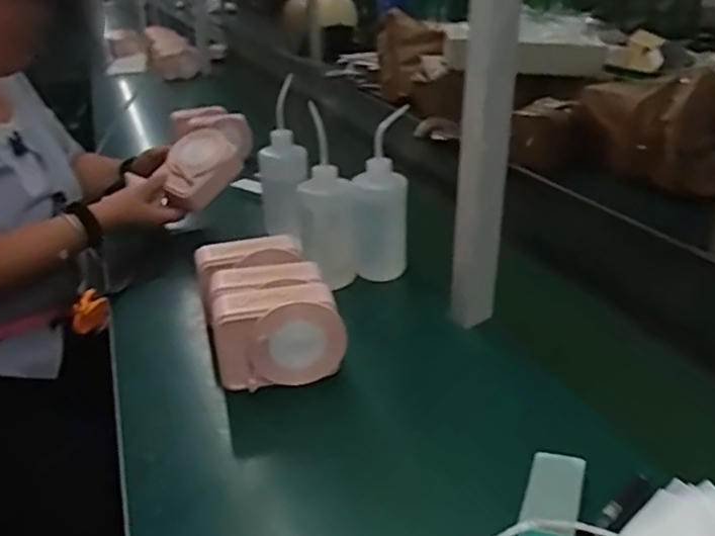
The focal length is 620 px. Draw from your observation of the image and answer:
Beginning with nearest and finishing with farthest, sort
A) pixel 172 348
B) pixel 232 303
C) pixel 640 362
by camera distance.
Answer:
pixel 232 303 < pixel 172 348 < pixel 640 362

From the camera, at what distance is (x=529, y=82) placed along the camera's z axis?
1.43m

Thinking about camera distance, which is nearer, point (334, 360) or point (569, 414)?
point (334, 360)

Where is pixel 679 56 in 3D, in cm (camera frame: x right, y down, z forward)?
(95.6, -63.0, 184.8)

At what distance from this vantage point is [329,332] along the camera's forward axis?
25.42 inches

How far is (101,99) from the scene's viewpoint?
7.017 feet

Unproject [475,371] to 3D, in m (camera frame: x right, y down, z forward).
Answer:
(0.146, 0.128, 0.770)

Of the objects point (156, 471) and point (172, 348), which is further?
point (172, 348)

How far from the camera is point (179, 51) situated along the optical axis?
7.181ft

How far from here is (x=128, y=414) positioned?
647 mm

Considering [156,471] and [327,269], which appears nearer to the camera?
[156,471]

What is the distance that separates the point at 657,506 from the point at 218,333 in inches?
16.48

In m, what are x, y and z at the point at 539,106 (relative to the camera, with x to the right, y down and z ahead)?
(0.378, -0.335, 1.293)

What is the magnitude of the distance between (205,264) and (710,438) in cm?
67.6

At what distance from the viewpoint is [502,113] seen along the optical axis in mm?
659

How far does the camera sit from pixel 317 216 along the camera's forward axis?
797 mm

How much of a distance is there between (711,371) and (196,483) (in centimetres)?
66.2

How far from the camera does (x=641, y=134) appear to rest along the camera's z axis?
1.16m

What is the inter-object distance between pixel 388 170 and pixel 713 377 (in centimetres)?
50.5

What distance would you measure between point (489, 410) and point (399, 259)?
0.780 ft

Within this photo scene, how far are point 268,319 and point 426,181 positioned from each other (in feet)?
3.33

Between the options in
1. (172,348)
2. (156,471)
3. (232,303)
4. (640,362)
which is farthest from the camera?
(640,362)

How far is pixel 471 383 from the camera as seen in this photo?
76.7cm
